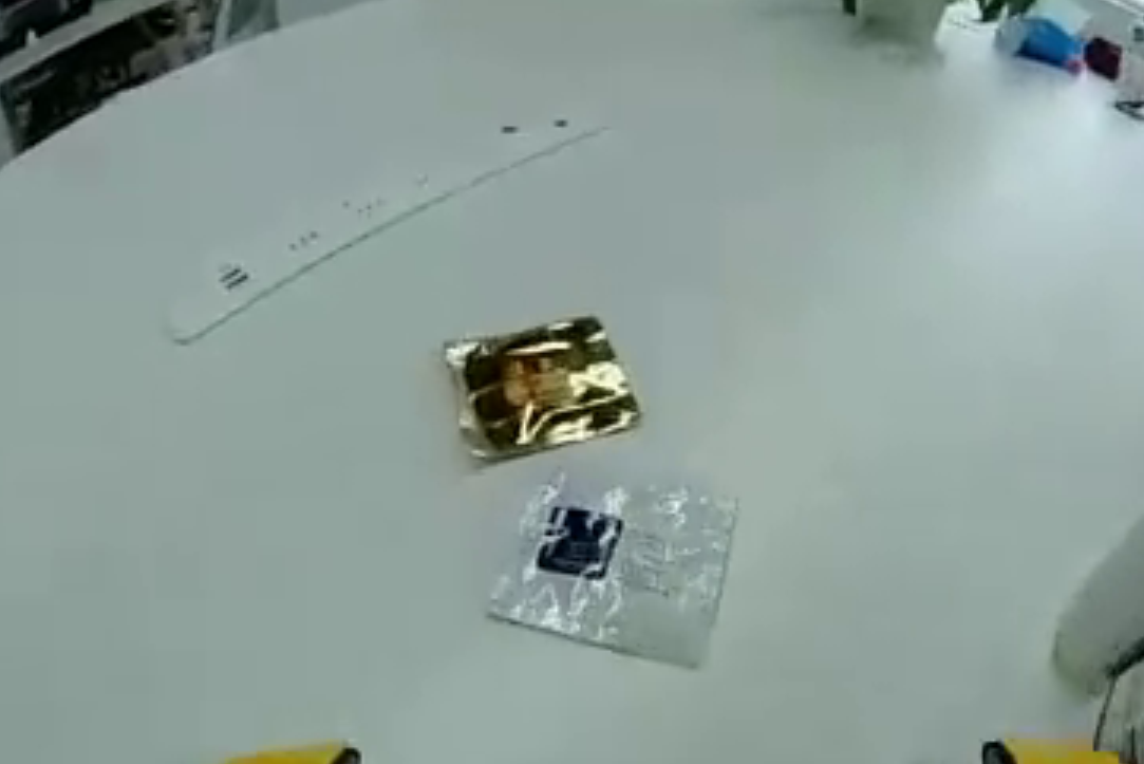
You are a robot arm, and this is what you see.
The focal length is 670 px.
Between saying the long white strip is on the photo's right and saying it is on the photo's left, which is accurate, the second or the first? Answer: the second
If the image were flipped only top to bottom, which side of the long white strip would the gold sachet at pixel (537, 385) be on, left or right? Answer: right
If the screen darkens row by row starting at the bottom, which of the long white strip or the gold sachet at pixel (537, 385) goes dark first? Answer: the gold sachet
